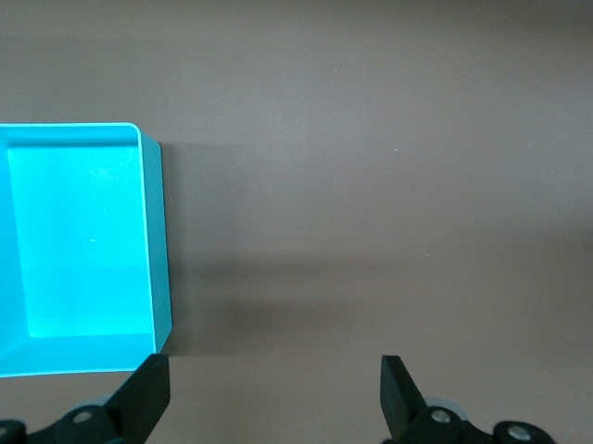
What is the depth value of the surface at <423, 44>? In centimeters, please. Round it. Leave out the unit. 54
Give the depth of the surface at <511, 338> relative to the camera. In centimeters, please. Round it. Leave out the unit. 61
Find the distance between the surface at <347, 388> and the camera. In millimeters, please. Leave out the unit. 603
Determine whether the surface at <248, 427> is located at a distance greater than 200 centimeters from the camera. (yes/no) No
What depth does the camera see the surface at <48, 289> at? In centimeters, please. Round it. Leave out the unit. 56
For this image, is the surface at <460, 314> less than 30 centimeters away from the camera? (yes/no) No
